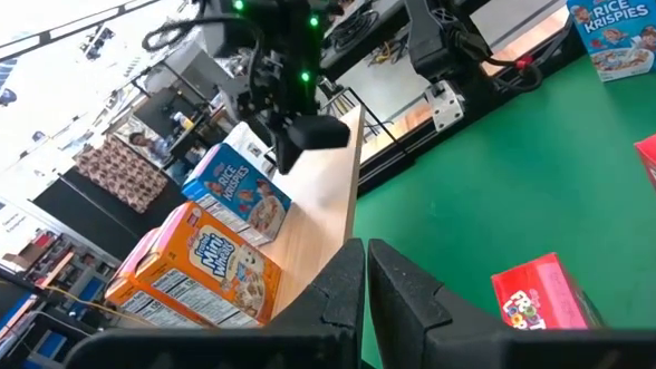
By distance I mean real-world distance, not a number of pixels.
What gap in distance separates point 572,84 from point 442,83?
0.26 m

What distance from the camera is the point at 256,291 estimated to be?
346 mm

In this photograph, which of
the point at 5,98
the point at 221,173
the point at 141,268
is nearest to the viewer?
the point at 141,268

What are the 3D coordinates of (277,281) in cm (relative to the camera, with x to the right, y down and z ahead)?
(-5.3, 10.1, 37.7)

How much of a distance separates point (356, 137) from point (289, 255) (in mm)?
187

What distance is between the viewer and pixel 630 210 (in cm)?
32.3

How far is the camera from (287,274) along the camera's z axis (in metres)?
0.38

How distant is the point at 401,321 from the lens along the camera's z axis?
0.226 ft

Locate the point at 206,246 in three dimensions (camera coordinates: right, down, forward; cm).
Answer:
(-11.0, 5.7, 32.9)

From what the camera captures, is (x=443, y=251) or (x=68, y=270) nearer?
(x=443, y=251)

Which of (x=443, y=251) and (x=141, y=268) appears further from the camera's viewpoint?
(x=443, y=251)

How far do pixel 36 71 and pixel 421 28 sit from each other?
5.00m

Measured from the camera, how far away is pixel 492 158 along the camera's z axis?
498 mm

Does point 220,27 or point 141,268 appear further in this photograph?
point 220,27

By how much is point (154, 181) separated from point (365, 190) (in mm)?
4775

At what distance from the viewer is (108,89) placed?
4451 millimetres

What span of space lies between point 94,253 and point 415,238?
514.9cm

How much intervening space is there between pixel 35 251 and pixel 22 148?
120.7 centimetres

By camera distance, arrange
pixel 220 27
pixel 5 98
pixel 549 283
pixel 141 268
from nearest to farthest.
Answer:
1. pixel 549 283
2. pixel 141 268
3. pixel 220 27
4. pixel 5 98

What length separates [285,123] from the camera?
0.44m

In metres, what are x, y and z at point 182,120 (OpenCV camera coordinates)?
(-1.612, -0.703, 4.020)

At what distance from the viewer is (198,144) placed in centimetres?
409.9

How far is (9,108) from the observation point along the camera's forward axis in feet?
13.15
